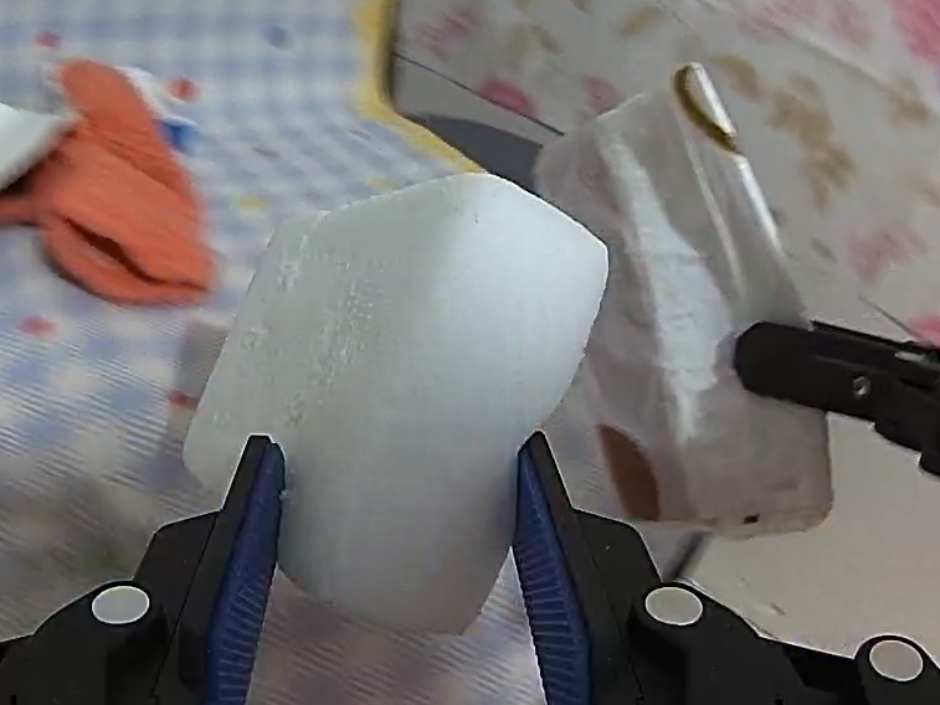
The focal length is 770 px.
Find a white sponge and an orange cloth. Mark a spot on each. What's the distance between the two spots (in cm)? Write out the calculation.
White sponge: at (416, 328), depth: about 11.5 cm
Orange cloth: at (112, 200), depth: about 28.1 cm
Offset in the image plane: about 11.7 cm
Depth offset = 28.1 - 11.5 = 16.6 cm
Distance = sqrt(offset in the image plane^2 + depth offset^2) = sqrt(11.7^2 + 16.6^2) = 20.3 cm
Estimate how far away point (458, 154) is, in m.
0.504
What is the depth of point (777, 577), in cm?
72.3
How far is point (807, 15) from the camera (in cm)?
56.3
